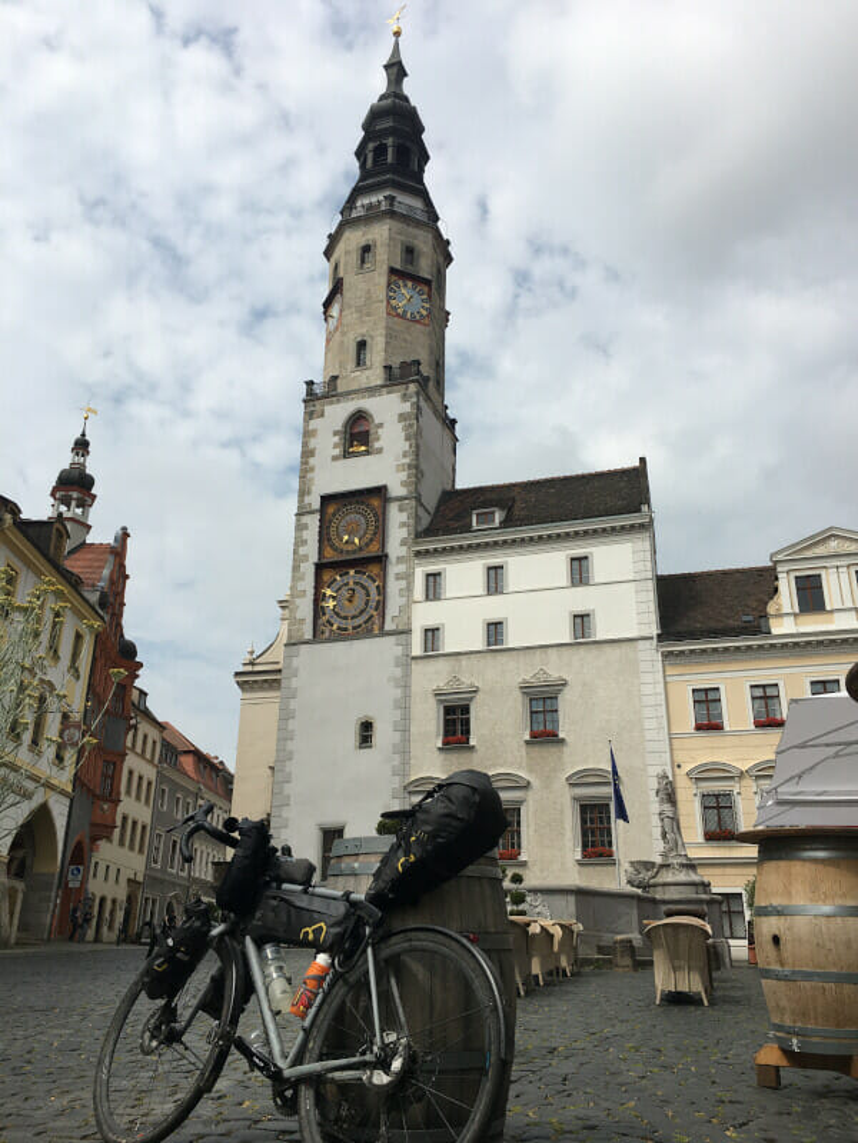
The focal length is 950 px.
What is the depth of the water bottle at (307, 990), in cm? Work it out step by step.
Opposite edges: (326, 953), (295, 1017)
Actual size ≈ 30.8 cm
Apparent size = √((326 − 295)² + (1017 − 953)²) = 71 px
Distance from the camera = focal length × actual size / apparent size = 950 × 30.8 / 71 = 412.1 cm
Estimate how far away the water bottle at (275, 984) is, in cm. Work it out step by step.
Opposite edges: (271, 944), (283, 1014)
Actual size ≈ 32.3 cm
Apparent size = √((283 − 271)² + (1014 − 944)²) = 71 px
Distance from the camera = focal length × actual size / apparent size = 950 × 32.3 / 71 = 432.2 cm
